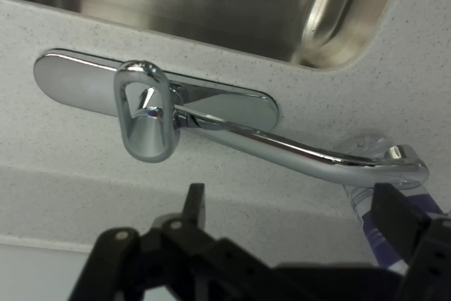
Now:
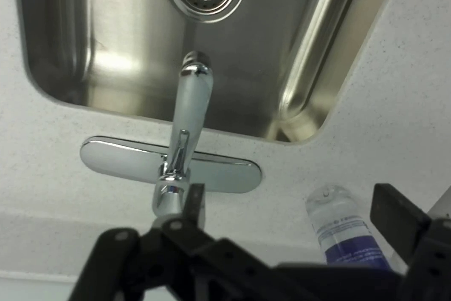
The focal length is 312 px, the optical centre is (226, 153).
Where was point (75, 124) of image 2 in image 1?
[24, 29]
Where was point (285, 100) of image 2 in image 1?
[310, 27]
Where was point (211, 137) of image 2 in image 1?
[212, 54]
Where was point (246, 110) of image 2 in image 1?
[260, 40]
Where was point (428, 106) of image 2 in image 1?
out of view
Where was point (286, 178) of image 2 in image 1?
[310, 121]
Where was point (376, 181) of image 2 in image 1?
[428, 128]
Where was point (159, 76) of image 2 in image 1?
out of view
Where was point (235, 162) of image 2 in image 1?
[243, 93]
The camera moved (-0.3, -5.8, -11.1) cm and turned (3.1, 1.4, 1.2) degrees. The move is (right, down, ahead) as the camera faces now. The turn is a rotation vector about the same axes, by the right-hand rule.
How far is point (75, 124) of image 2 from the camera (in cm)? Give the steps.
In image 1: (24, 29)
Lens distortion: small
Without the rotation = (24, 29) rotated by (-3.1, -1.4, -1.2) degrees = (15, 51)
Parallax in y = 51 - 124 = -73 px
Pixels from centre = 51 - 153 = -102 px
Depth = (focal length * move down - pixels from centre * move ahead) / parallax = (312 * (-5.8) - (-102) * (-11.1)) / (-73) = (-1809.6 - 1132.2) / (-73) = -2941.8 / (-73) = 40.3 cm
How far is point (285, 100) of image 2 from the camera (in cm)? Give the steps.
In image 1: (310, 27)
Lens distortion: small
Without the rotation = (310, 27) rotated by (-3.1, -1.4, -1.2) degrees = (298, 45)
Parallax in y = 45 - 100 = -55 px
Pixels from centre = 45 - 153 = -108 px
Depth = (focal length * move down - pixels from centre * move ahead) / parallax = (312 * (-5.8) - (-108) * (-11.1)) / (-55) = (-1809.6 - 1198.8) / (-55) = -3008.4 / (-55) = 54.7 cm
